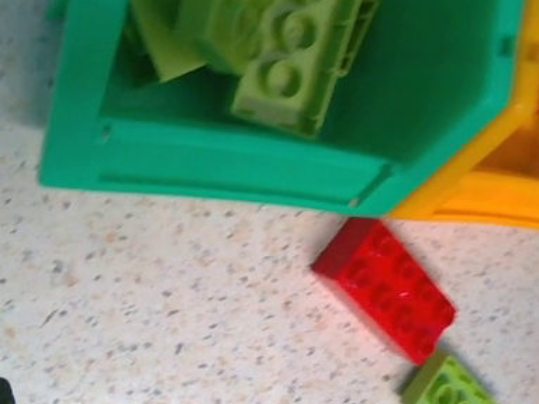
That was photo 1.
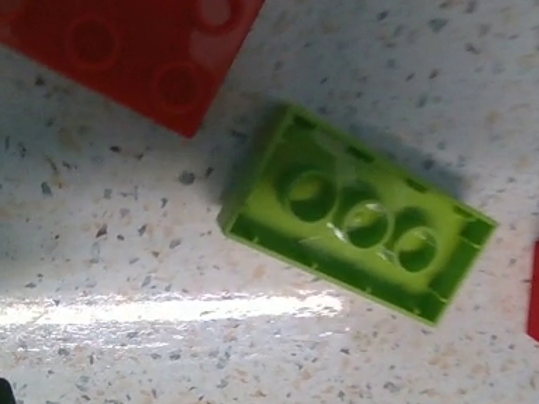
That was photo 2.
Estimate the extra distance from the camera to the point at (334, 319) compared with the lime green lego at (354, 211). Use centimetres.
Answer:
Just about 2.2 centimetres.
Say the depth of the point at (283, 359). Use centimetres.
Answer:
Somewhere near 14.9 centimetres.
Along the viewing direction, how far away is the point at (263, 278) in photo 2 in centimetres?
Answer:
It's roughly 14.0 centimetres from the lens.
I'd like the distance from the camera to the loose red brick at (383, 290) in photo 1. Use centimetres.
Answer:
Maybe 22.2 centimetres.
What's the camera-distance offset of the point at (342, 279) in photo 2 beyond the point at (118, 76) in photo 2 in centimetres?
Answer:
3.2 centimetres farther.
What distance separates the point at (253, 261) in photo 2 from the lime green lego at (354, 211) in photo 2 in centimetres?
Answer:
It comes to 2.9 centimetres.
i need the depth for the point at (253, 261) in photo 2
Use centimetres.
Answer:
It's about 13.8 centimetres away.
